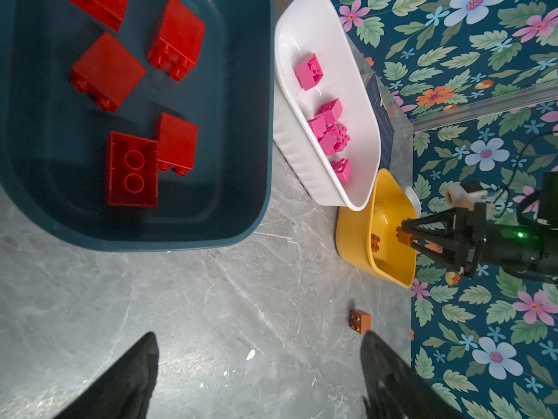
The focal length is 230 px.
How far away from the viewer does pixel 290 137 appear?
0.27 metres

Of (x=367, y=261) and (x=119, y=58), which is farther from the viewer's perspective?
(x=367, y=261)

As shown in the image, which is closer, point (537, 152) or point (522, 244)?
point (522, 244)

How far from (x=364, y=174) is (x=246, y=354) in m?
0.29

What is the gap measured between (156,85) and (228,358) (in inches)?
10.11

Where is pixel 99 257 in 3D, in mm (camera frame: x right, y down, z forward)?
(-133, 34, 166)

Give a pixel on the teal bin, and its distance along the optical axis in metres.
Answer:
(244, 145), 0.221 metres

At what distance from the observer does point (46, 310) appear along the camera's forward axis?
0.14 m

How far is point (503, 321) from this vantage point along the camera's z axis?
0.62 m

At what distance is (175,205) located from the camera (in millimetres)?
205

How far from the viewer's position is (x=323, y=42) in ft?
1.09

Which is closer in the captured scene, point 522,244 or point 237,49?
point 237,49

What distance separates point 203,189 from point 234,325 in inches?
5.52

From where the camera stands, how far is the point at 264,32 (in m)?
0.21

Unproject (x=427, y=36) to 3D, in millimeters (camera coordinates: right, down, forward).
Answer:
(310, -339, 508)

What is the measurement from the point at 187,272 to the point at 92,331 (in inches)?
3.07

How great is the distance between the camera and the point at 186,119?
215 mm

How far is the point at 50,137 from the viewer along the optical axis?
0.477 ft
